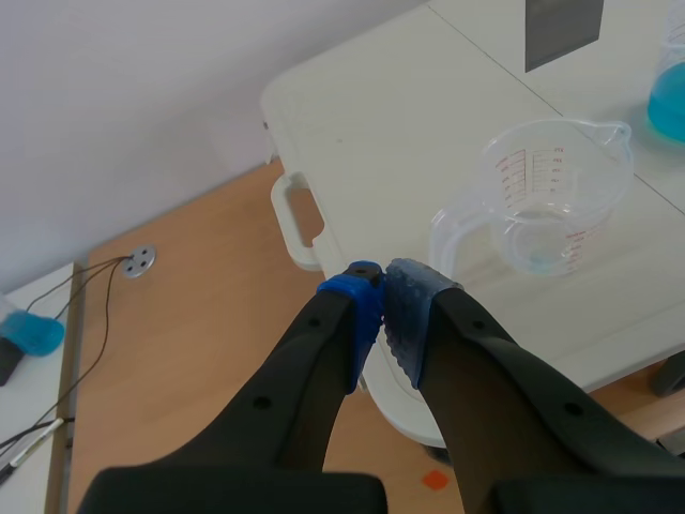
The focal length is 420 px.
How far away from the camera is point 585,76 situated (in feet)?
1.39

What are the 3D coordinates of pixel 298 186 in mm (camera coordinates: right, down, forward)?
(-54, -88, 474)

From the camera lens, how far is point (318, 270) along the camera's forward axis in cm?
40.7

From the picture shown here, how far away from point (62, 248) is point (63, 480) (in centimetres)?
45.5

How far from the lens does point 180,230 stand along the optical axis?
2.655 ft

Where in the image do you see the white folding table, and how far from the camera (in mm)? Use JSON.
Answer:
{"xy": [429, 117], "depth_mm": 460}

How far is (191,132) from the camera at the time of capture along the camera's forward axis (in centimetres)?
76.2

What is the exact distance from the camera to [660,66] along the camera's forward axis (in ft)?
1.09

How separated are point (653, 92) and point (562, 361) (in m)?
0.24

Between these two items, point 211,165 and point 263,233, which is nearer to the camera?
point 263,233

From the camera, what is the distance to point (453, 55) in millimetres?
506

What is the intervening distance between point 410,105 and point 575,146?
0.754 feet

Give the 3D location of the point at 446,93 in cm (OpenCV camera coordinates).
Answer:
(11.3, -19.4, 47.2)

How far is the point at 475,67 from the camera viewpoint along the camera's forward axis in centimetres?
48.1

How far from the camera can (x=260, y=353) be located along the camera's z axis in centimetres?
60.5

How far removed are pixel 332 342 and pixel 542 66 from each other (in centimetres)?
48.0

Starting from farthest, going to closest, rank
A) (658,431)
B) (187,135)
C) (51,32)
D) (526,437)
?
1. (187,135)
2. (51,32)
3. (658,431)
4. (526,437)

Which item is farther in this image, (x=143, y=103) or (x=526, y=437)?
(x=143, y=103)
